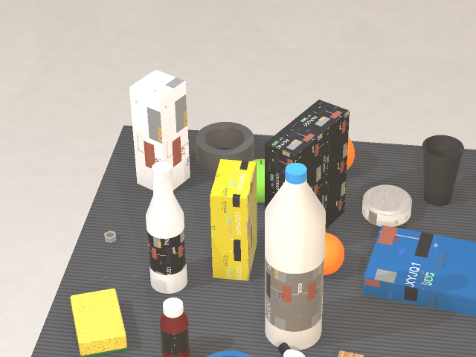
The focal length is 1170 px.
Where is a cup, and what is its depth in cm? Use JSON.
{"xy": [440, 168], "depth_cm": 200.8}
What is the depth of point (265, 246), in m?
1.705
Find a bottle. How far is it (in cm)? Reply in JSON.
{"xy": [294, 262], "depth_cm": 168.0}
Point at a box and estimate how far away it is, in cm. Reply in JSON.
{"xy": [233, 219], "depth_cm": 184.2}
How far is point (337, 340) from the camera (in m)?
1.801
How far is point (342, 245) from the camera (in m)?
1.911
